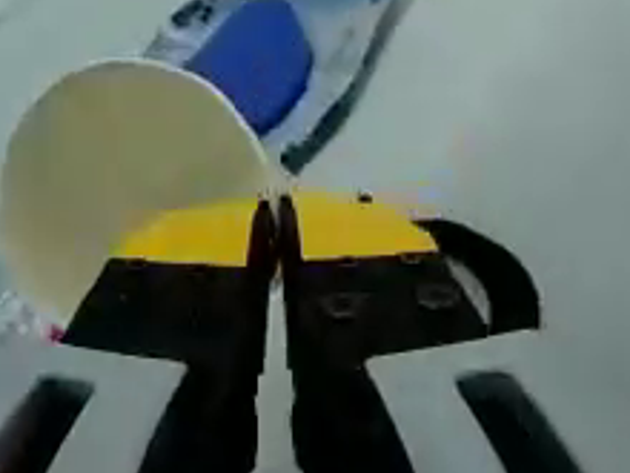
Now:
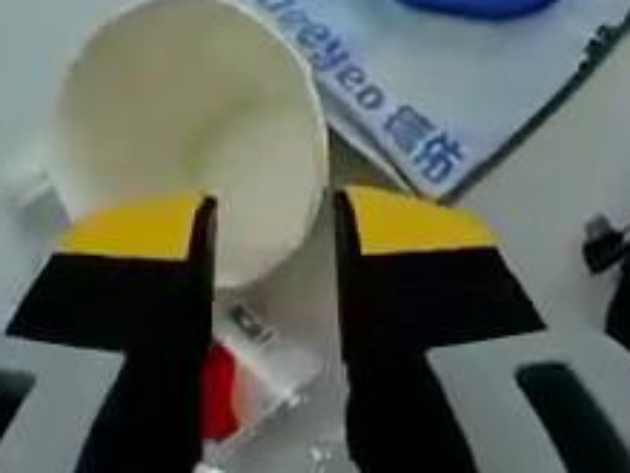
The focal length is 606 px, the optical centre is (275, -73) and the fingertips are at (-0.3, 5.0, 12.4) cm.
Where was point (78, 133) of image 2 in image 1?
[17, 205]
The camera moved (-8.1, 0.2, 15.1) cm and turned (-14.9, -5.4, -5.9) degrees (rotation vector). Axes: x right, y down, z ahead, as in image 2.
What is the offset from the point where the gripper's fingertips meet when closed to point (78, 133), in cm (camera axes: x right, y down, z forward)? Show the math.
Same point in image 1: (17, 205)
Lens distortion: too large to triangulate
Estimated depth ≈ 14.5 cm
Right of the camera ≈ -5.1 cm
Down from the camera ≈ 5.3 cm
From the fingertips = (right, down, depth) - fingertips = (-5.1, 5.3, 14.5) - (-0.3, 5.0, 12.4) = (-4.8, 0.3, 2.1) cm
Between the fingers? no
